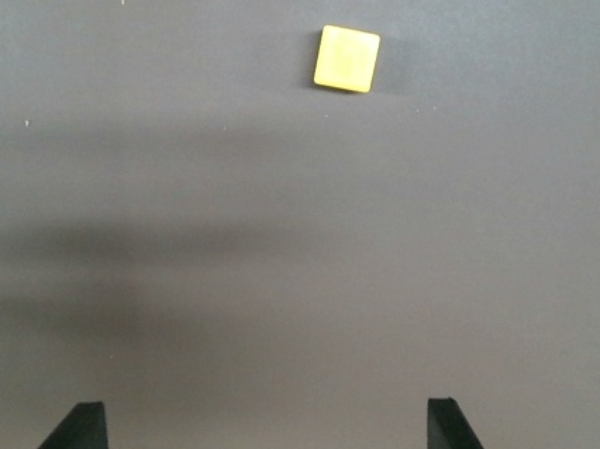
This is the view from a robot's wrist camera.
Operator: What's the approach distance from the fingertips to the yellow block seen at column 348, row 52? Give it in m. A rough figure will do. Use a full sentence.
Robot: The axial distance from the jaws to the yellow block seen at column 348, row 52 is 0.33 m.
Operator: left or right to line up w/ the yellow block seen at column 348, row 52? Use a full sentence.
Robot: The yellow block seen at column 348, row 52 lies to the gripper's right.
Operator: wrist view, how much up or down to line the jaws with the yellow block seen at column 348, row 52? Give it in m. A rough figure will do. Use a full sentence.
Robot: Aligning the fingers with the yellow block seen at column 348, row 52, as seen in the wrist camera, takes a vertical move of 0.16 m up.
